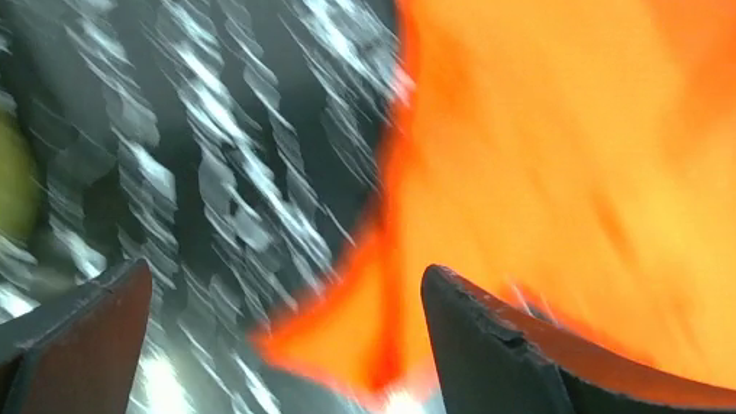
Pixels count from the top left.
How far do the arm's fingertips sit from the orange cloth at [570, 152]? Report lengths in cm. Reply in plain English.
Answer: approx 32.3 cm
